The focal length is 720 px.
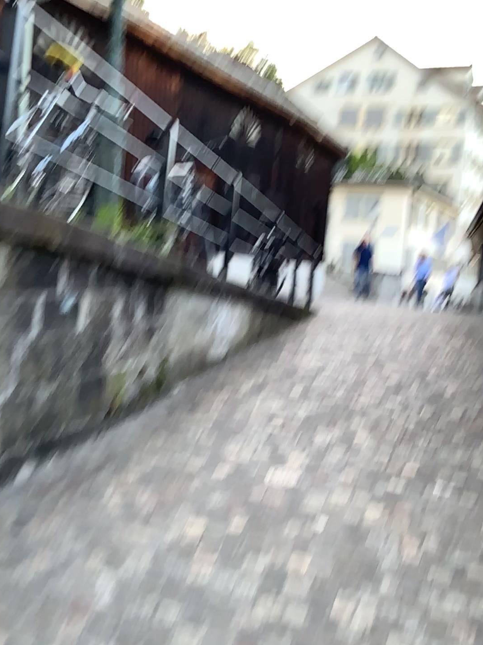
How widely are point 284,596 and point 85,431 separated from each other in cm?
195

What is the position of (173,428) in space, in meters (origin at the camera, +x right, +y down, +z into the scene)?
(-0.42, 0.65, 4.47)

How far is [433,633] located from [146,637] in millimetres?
977

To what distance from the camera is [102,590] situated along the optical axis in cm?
260

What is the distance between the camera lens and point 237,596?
2.63 meters

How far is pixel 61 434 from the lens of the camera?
4004 mm

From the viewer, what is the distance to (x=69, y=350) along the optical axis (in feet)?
13.0

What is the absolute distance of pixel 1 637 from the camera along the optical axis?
90.8 inches

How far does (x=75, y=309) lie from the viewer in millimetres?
3972

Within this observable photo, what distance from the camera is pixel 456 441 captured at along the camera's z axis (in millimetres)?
4626

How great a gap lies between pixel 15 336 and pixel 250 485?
1.37m

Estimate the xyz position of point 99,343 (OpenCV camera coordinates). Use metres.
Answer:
(-0.84, 0.12, 4.30)

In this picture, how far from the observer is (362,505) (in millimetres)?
3541

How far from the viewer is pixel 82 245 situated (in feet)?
12.9

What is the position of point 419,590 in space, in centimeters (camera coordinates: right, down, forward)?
(68, 103, 278)
